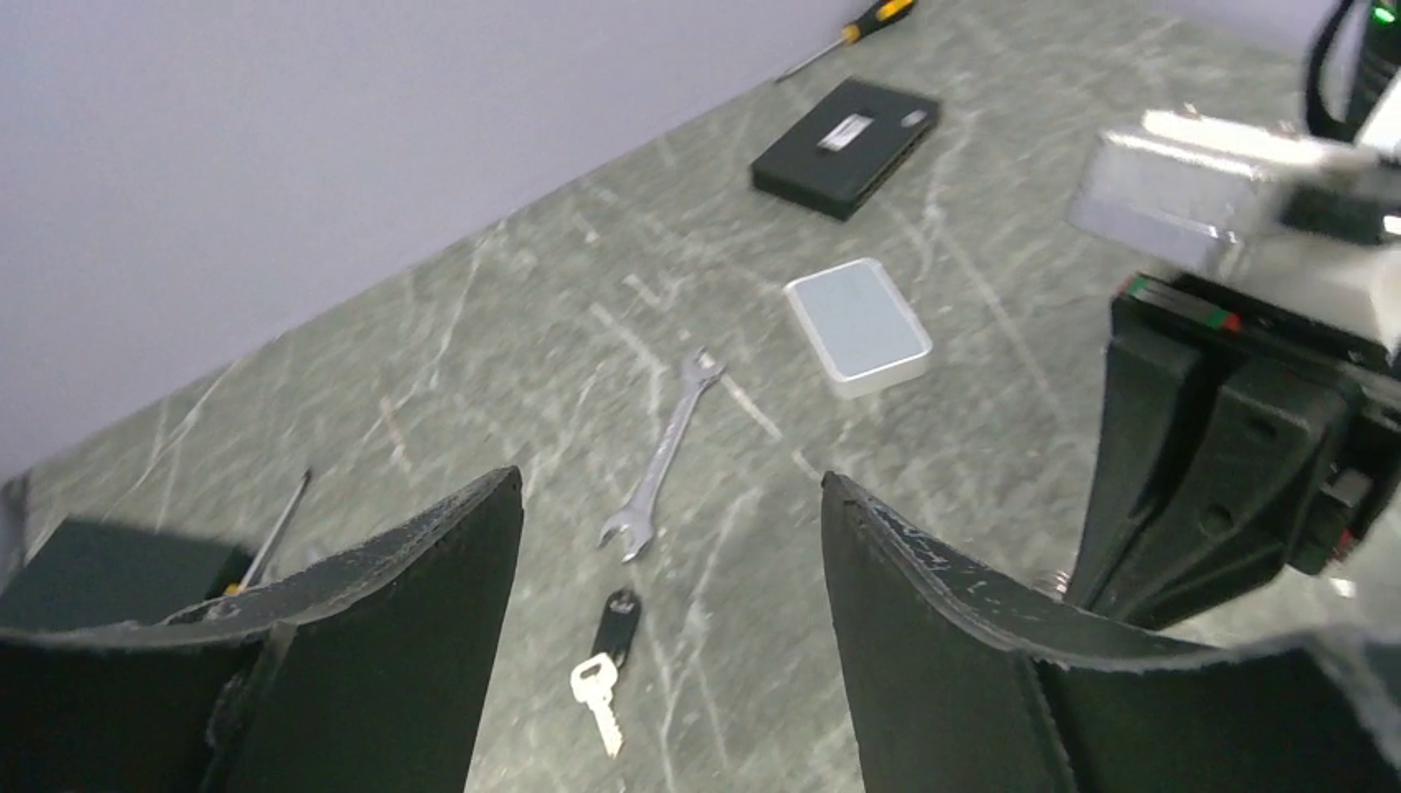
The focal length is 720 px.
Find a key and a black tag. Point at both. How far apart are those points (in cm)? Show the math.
Key: at (595, 673), depth ≈ 40.6 cm
Black tag: at (625, 607), depth ≈ 42.2 cm
Difference across the image ≈ 3.7 cm
Depth difference = 42.2 − 40.6 = 1.6 cm
Distance = √(difference across the image² + depth difference²) = √(3.7² + 1.6²) = 4.0 cm
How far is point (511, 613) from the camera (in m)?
0.44
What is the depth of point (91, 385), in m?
0.58
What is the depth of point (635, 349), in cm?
55.0
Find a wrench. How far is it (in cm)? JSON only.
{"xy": [630, 521], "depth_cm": 45.7}
